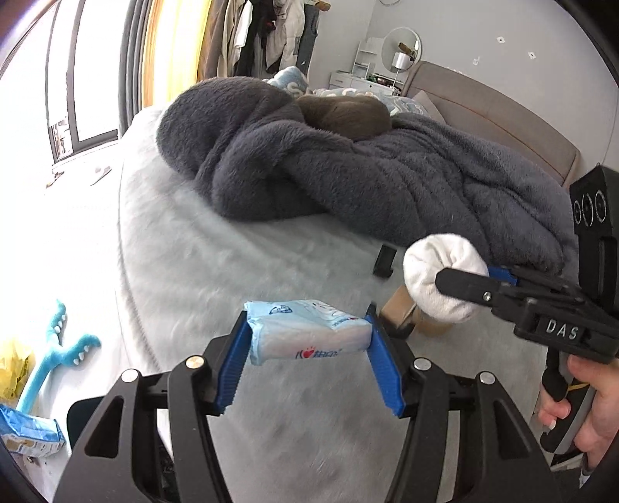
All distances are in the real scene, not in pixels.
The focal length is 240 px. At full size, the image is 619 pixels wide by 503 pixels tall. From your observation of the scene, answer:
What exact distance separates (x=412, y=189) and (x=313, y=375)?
0.281 metres

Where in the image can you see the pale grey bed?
(232,248)

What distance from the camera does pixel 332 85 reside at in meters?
1.938

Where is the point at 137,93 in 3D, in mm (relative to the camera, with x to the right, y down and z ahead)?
(-1137, -1091, 995)

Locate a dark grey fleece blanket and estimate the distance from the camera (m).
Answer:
[348,170], 0.259 m

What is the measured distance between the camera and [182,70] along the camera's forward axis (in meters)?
1.117

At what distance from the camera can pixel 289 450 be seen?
0.120 metres

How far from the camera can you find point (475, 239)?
31.9cm

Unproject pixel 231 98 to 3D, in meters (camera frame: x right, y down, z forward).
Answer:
(-0.097, -0.200, 0.243)

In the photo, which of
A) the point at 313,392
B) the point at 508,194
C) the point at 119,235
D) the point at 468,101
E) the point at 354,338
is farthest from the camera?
the point at 468,101

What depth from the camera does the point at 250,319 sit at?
0.097m

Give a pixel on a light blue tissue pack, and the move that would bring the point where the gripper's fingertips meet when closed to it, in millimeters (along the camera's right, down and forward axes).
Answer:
(306, 333), offset (0, -5, -41)

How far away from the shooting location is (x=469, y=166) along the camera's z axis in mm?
356

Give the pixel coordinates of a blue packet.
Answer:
(31,433)

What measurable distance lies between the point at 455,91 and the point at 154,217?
2083 millimetres

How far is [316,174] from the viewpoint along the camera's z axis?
25.2 centimetres

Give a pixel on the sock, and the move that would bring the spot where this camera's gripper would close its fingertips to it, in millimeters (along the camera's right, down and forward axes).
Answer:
[421,276], offset (77, -22, 16)

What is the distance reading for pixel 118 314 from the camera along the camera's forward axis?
0.569 ft

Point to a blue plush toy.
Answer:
(58,348)

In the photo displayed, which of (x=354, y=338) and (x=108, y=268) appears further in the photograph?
(x=108, y=268)

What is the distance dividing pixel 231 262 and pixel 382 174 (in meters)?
0.217

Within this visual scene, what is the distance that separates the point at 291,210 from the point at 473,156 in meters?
0.369

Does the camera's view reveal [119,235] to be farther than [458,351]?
Yes
